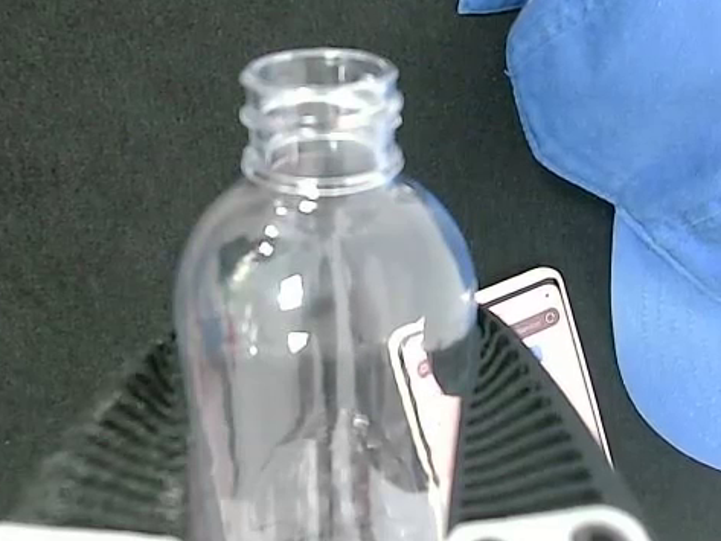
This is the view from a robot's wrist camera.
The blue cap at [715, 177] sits twenty-one centimetres from the camera.
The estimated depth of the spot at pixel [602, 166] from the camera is twenty-three centimetres.
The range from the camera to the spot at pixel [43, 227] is twenty-two centimetres.
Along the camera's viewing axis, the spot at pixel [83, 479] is nine centimetres out.
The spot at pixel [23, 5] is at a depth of twenty-one centimetres.
